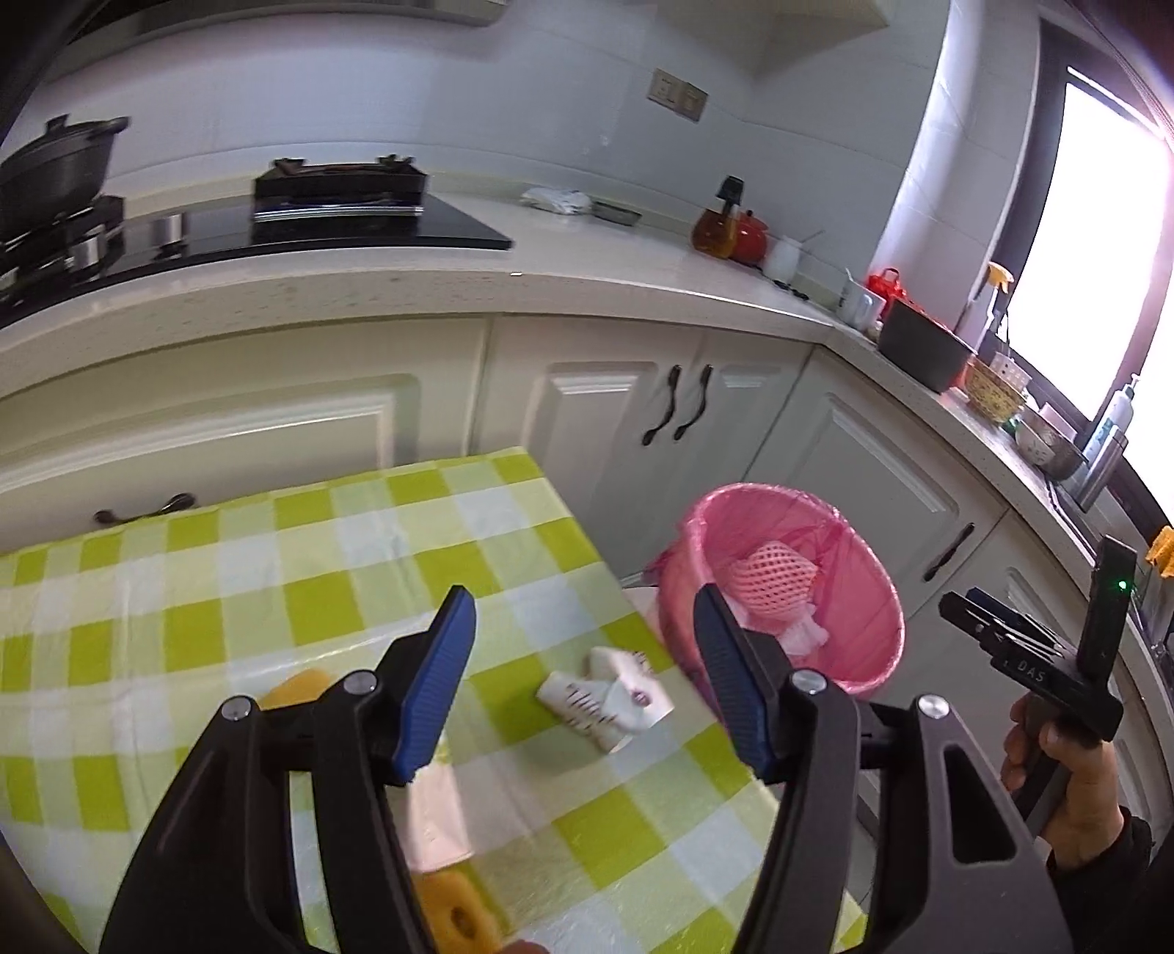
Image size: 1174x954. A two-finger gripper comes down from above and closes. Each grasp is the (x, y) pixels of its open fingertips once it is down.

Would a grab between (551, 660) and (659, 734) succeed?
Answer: Yes

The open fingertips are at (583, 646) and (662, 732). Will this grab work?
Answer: Yes

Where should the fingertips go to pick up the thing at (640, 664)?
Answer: [[553, 659], [657, 738]]

